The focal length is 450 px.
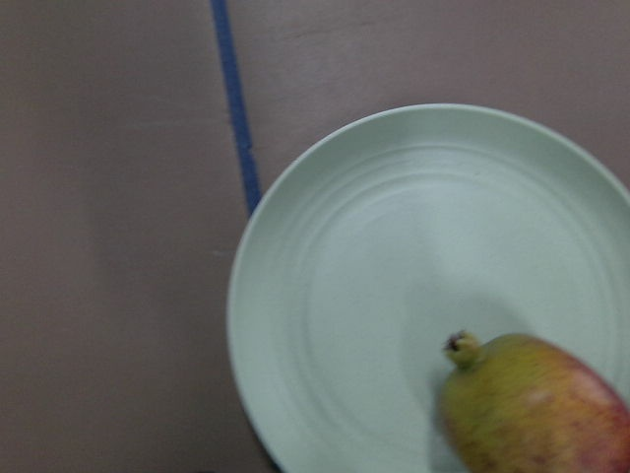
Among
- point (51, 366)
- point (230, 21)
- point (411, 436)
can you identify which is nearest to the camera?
point (411, 436)

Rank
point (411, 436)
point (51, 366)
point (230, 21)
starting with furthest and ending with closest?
point (230, 21)
point (51, 366)
point (411, 436)

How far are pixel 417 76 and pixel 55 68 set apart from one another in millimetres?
231

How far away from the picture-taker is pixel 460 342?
23.5cm

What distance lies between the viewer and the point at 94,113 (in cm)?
28.7

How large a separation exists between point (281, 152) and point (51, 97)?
154mm

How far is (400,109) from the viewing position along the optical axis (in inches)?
9.63

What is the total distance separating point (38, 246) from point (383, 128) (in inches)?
8.57

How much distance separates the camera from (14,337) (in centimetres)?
27.1

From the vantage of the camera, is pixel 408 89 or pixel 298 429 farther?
pixel 408 89

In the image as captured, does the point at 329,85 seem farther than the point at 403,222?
Yes

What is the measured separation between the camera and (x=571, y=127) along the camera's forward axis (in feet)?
0.853

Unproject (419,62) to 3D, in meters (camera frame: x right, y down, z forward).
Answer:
(0.063, -0.105, 0.277)

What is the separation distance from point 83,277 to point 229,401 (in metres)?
0.115

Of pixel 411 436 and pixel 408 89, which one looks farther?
pixel 408 89

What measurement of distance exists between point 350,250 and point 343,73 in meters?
0.111

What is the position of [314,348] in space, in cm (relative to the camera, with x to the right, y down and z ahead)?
(-0.1, 6.3, 25.3)

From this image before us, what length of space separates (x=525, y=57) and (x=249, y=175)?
0.587 ft

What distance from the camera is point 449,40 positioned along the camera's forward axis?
0.277 metres

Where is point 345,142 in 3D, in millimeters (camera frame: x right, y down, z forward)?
(16, -51, 251)

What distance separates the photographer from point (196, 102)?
11.17 inches

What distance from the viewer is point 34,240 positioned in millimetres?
278

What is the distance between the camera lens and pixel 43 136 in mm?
287
